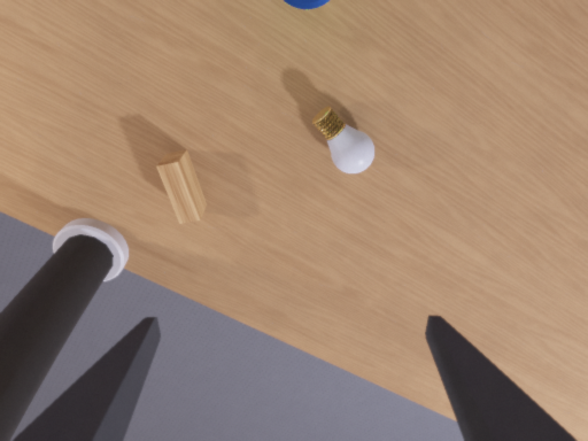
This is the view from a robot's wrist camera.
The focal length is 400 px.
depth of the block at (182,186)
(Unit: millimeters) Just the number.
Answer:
446
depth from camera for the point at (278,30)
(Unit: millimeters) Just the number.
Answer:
402
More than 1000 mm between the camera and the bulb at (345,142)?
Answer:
no
